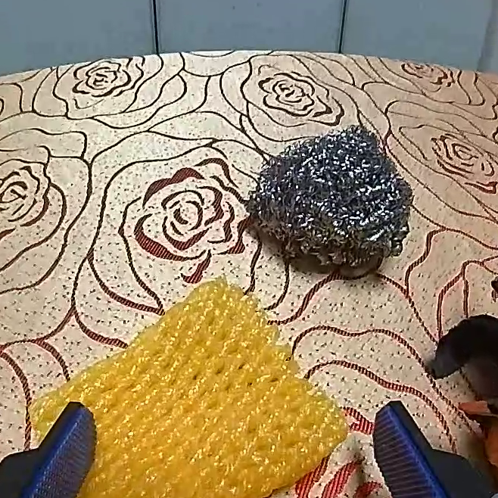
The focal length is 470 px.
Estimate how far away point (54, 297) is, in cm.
17.5
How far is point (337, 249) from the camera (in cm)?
16.9
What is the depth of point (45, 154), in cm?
24.3
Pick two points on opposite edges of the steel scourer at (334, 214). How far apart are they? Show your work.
True size ≈ 6.2 cm
Edges: (290, 145), (371, 273)
Apparent size = √((371 − 290)² + (273 − 145)²) = 151 px
